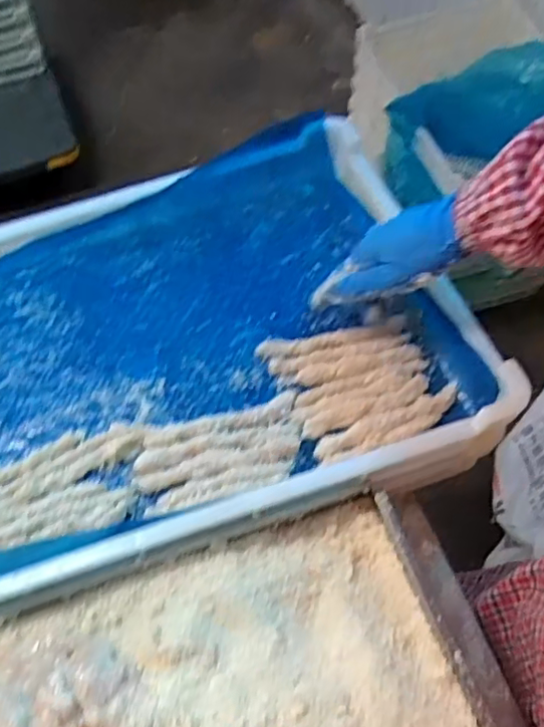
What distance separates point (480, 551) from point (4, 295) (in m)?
1.062

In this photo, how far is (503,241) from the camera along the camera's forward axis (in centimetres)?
46.0

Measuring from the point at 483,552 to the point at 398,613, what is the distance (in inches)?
35.22

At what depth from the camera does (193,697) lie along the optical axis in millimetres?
392

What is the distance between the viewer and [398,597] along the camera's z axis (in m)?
0.453

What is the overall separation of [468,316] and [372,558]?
0.771ft

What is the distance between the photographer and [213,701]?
390 mm

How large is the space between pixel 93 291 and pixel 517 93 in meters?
1.539

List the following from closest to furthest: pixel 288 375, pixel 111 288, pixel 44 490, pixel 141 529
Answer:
pixel 141 529, pixel 44 490, pixel 288 375, pixel 111 288

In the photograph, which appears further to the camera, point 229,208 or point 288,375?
point 229,208

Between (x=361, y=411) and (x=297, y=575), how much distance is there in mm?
152

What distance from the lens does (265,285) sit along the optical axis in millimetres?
620

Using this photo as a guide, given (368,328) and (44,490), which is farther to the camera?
(368,328)

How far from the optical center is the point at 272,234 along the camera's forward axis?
2.211 ft

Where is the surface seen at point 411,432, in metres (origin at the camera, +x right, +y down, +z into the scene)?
(0.117, 0.063, 0.525)

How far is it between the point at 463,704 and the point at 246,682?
15.1 cm

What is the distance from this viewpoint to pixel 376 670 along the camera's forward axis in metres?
0.406

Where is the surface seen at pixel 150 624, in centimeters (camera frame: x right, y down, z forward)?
(-9.3, 20.0, 42.4)

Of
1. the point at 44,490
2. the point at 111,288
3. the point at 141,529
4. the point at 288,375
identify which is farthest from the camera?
the point at 111,288

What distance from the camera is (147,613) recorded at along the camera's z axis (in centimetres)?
43.1

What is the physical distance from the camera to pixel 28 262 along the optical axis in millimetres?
633

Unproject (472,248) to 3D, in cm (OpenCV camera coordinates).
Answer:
(14.5, -8.0, 48.2)
